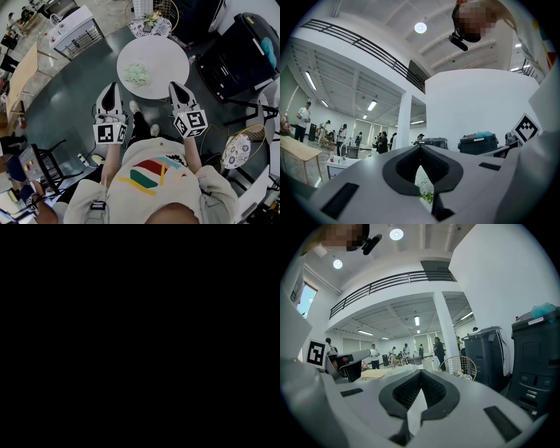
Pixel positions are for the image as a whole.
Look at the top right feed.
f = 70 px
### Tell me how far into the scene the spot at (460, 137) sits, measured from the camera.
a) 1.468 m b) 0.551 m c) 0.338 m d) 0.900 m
a)

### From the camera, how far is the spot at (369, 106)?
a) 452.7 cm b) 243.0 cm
b)

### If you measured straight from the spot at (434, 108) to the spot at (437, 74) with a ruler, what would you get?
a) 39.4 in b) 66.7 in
b)

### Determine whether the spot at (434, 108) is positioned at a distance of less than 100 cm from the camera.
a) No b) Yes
a)

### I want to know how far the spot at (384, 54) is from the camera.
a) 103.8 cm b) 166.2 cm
b)

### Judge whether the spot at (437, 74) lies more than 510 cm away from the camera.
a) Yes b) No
b)

